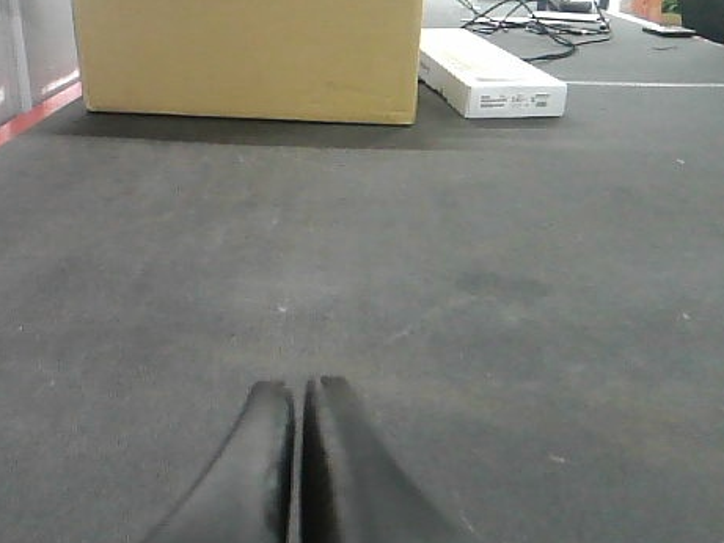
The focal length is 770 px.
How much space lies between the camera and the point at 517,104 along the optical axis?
43.51 inches

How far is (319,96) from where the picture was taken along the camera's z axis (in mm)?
1041

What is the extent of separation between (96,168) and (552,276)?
1.662 feet

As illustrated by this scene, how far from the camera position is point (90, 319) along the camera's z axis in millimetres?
523

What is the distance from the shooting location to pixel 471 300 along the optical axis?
1.884 feet

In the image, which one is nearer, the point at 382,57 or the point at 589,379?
the point at 589,379

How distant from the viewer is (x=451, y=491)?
0.385m

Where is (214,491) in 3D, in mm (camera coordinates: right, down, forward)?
(-16, 24, 84)

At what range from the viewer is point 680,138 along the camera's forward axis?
103.3 centimetres

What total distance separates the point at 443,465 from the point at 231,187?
1.544 ft

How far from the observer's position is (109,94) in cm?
105.2

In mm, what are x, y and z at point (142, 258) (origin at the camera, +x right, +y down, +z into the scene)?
(-178, -11, 620)

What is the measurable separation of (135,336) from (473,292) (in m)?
0.248

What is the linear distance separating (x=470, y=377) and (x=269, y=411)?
382 mm

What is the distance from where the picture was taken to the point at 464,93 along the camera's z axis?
3.650 feet

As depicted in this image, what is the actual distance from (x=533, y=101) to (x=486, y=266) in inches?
21.58

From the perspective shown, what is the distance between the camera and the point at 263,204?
29.48 inches

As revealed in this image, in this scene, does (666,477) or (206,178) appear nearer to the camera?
(666,477)

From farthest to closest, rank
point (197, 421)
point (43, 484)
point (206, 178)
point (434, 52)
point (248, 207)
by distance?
point (434, 52) > point (206, 178) > point (248, 207) > point (197, 421) > point (43, 484)

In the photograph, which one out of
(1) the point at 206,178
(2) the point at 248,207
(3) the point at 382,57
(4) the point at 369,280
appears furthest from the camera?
(3) the point at 382,57

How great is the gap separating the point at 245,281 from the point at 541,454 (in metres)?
0.265

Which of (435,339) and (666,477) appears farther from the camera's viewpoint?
(435,339)

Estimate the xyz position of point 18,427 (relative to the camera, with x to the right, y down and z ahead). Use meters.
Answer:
(-0.184, 0.084, 0.411)
